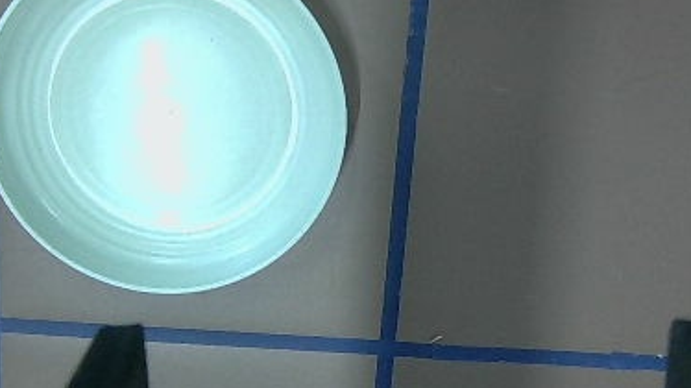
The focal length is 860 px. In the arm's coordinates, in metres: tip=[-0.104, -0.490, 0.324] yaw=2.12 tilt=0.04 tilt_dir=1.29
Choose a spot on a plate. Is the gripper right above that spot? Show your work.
Plate: at (163, 95)
Going straight down, the gripper lands at: (363, 63)
Gap right in the image ≈ -0.112 m
Gap up in the image ≈ -0.014 m
Image right, in the arm's axes = (cos(yaw), sin(yaw)) = (cos(2.12), sin(2.12)) = (-0.522, 0.853)
Image up, in the arm's axes = (-sin(yaw), cos(yaw)) = (-0.853, -0.522)
Move = gap right × image right + gap up × image up = -0.112 × (-0.522, 0.853) + (-0.014) × (-0.853, -0.522) = (0.070, -0.088) m
New position = tip + move = (-0.104, -0.490) + (0.070, -0.088) = (-0.034, -0.578) m
Distance to move = √(0.070² + (-0.088)²) = 0.112 m
Lined up (within 0.02 m)? 0.112 ≥ 0.02, so no
